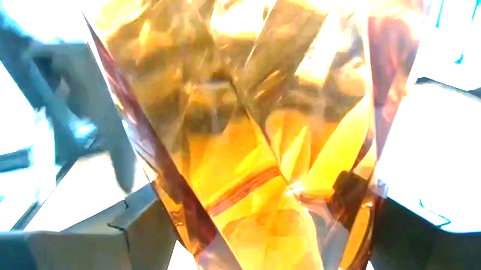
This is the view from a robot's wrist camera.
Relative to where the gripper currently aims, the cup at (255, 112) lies 0.7cm left and 4.0cm up.
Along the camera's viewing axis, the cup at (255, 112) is 6.0cm out.
